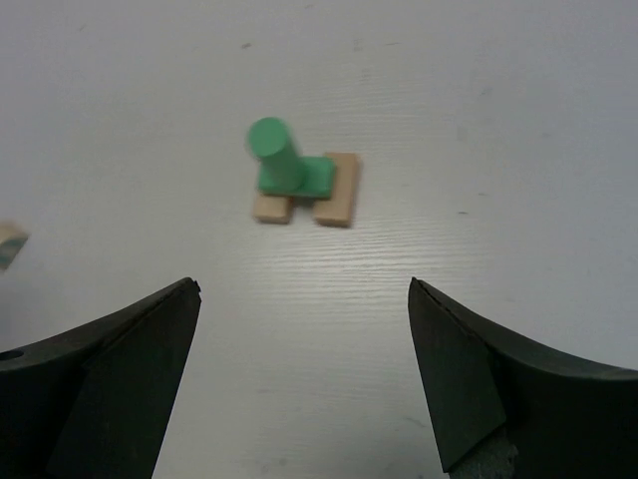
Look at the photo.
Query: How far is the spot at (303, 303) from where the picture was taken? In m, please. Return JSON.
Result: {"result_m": 0.315}
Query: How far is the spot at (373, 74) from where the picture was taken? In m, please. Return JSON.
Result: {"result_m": 0.353}
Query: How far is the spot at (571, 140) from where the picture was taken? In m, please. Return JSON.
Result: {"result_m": 0.304}
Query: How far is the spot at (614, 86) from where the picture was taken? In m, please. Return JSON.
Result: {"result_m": 0.308}
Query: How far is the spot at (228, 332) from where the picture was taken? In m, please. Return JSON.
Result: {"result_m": 0.322}
